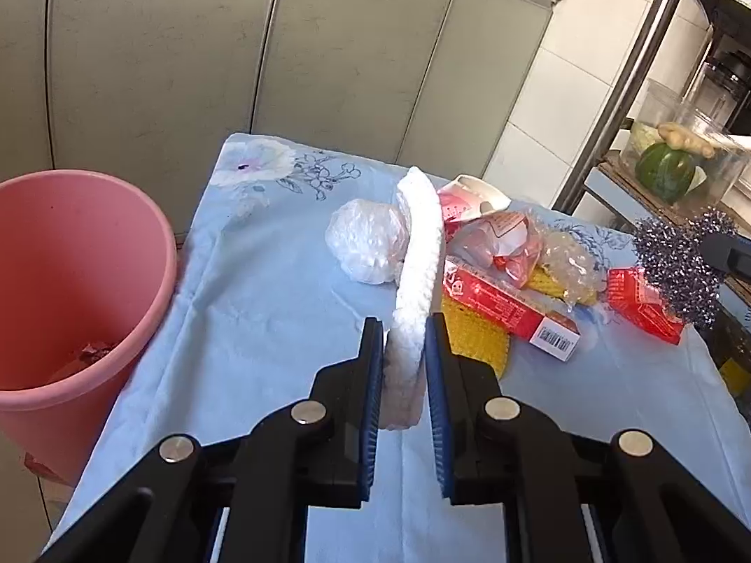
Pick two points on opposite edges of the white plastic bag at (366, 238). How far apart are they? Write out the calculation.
Actual size ≈ 6.0 cm
Edge pixels: (356, 281), (375, 202)
Size in the image = √((375 − 356)² + (281 − 202)²) = 81 px
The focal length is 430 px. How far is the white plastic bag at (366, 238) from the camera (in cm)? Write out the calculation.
Depth = focal length × actual size / size in the image = 430 × 6.0 / 81 = 31.9 cm
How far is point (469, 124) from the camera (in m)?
1.186
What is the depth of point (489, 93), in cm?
114.7
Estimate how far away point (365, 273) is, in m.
0.315
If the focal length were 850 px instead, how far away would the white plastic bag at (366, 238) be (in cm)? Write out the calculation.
Depth = focal length × actual size / size in the image = 850 × 6.0 / 81 = 63.0 cm
